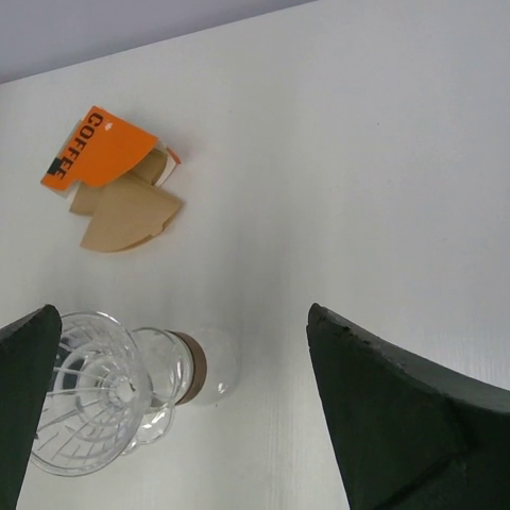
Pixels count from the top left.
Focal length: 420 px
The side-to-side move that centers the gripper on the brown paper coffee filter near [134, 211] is 73 mm left.
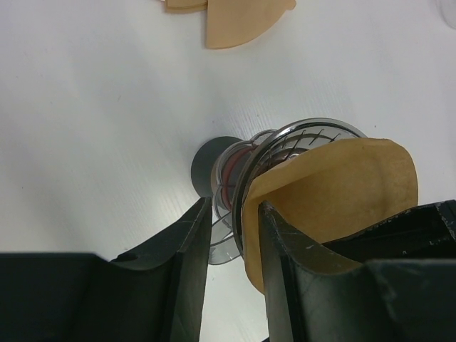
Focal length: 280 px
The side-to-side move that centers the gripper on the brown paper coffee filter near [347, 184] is 65 mm right.
